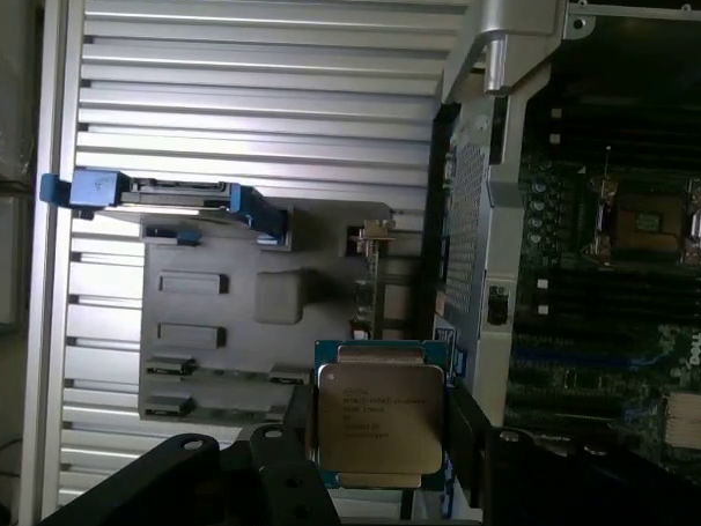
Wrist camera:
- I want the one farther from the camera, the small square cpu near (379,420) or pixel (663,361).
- Pixel (663,361).
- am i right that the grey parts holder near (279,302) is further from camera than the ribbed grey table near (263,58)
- No.
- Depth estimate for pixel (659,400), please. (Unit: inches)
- Roughly 14.8 in.
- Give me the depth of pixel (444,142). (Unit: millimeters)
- Roughly 381 mm.
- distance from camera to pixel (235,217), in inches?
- Roughly 10.4 in.
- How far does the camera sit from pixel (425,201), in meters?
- Roughly 0.402 m.
